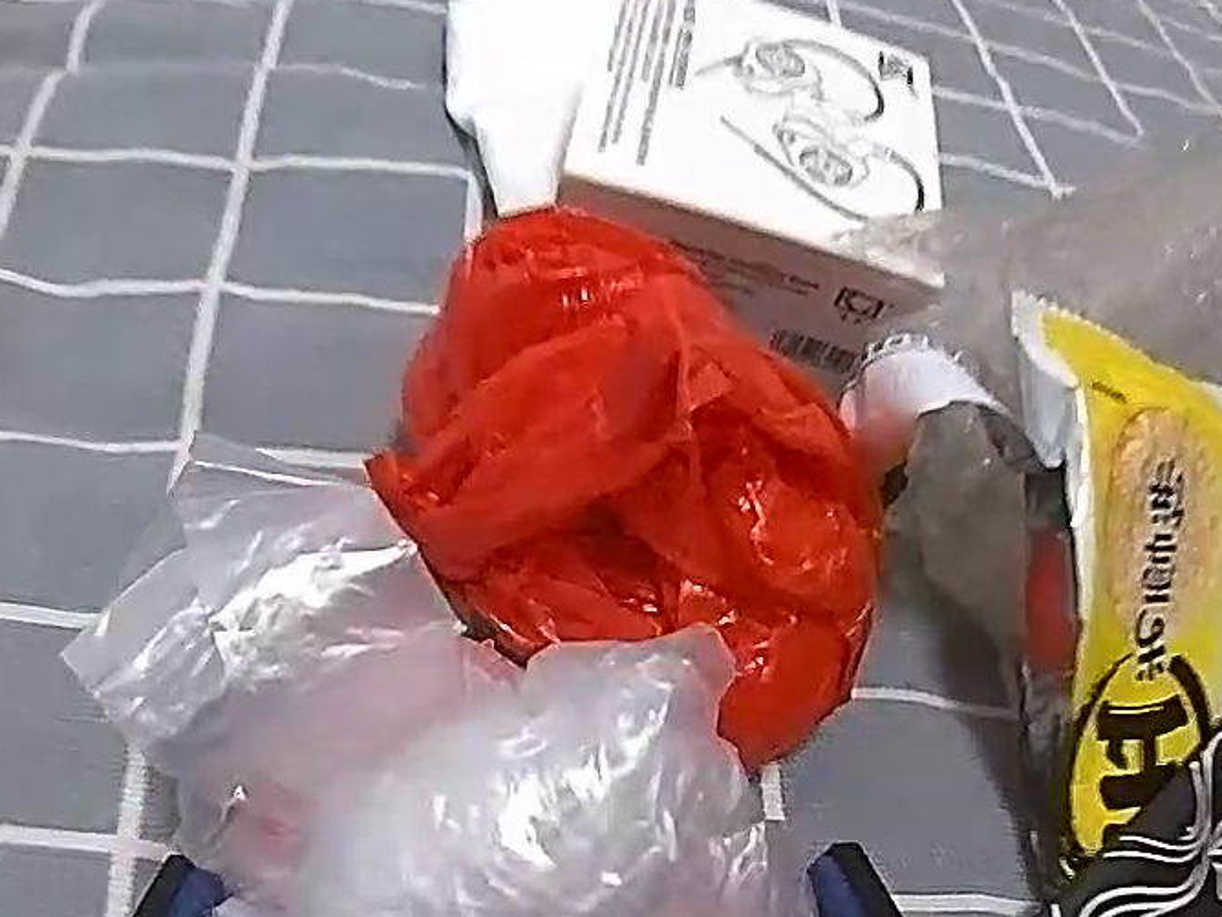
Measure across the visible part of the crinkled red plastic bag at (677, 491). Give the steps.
Real span ≈ 7.5 cm
Edge pixels: (409, 364), (877, 586)
Apparent span = √((877 - 409)² + (586 - 364)²) = 518 px
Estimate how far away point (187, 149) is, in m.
0.22
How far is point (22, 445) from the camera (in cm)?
18.1
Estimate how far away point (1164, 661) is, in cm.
16.1
